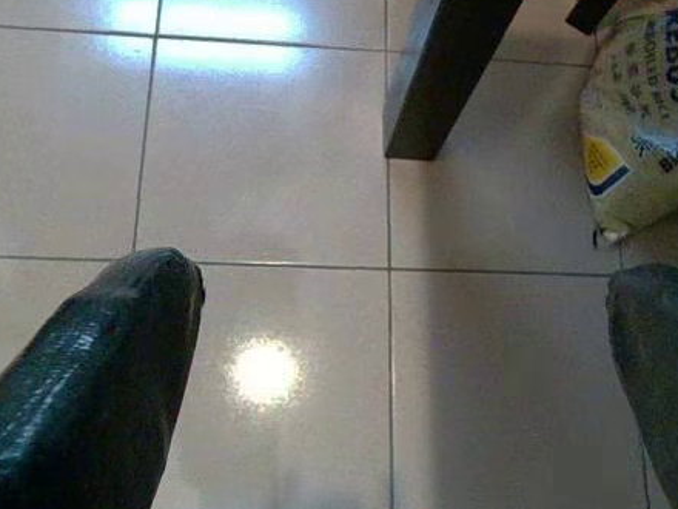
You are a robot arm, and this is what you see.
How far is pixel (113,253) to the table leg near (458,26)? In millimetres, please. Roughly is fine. 440 millimetres
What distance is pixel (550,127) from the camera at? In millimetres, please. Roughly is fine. 805 millimetres
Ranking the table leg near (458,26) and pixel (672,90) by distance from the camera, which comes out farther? pixel (672,90)
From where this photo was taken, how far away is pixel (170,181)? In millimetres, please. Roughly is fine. 739 millimetres
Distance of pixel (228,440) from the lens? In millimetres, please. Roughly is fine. 658 millimetres
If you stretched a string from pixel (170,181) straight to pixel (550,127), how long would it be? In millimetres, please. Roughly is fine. 483 millimetres
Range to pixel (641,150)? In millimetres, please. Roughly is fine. 675 millimetres
